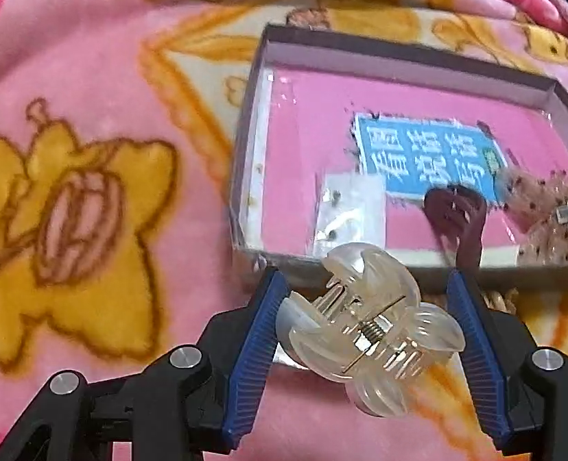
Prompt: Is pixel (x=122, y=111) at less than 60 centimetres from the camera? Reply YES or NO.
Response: YES

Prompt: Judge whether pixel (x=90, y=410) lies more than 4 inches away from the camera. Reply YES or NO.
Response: NO

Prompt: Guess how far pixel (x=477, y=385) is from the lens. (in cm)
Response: ~8.2 centimetres

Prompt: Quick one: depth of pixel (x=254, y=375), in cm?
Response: ~8.9 centimetres

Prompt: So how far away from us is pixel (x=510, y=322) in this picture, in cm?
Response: ~8.6 centimetres

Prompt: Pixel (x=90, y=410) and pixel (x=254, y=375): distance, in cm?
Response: ~3.6 centimetres

